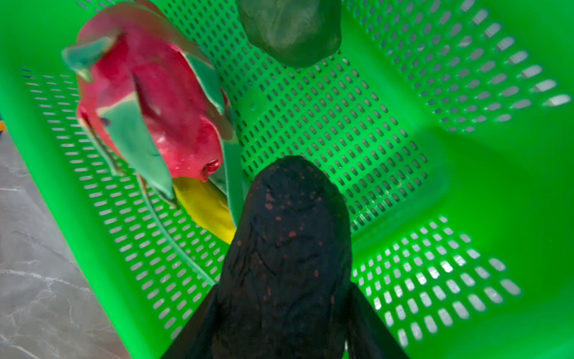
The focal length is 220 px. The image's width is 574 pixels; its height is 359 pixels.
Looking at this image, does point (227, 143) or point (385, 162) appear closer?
point (227, 143)

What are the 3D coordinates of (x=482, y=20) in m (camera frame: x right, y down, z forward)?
(0.082, -0.062, 0.089)

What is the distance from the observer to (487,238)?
119 mm

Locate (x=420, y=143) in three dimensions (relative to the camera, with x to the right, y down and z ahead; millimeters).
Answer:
(103, -26, 167)

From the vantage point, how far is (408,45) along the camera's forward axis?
0.133 meters

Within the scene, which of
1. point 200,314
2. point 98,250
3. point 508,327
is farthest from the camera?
point 98,250

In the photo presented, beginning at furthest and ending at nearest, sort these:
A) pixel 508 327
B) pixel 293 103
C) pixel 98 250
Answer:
pixel 293 103 > pixel 98 250 > pixel 508 327

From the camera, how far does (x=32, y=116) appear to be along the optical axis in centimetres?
15.6

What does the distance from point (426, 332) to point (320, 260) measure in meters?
0.076

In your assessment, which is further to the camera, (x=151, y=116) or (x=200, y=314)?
(x=151, y=116)

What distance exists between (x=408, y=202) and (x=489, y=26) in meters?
0.114

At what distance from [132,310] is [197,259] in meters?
0.056

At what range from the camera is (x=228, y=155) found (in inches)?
5.97

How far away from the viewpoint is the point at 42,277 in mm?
325

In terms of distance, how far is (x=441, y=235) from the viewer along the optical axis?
0.143m

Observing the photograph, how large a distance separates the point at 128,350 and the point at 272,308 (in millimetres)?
136

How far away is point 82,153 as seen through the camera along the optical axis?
0.550 ft

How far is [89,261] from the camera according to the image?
0.142 m

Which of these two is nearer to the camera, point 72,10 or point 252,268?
point 252,268

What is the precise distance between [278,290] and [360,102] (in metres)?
0.153

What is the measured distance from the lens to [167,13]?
0.216 meters

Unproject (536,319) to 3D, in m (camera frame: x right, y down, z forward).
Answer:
(0.096, 0.050, 0.087)

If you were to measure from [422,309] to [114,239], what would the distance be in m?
0.195
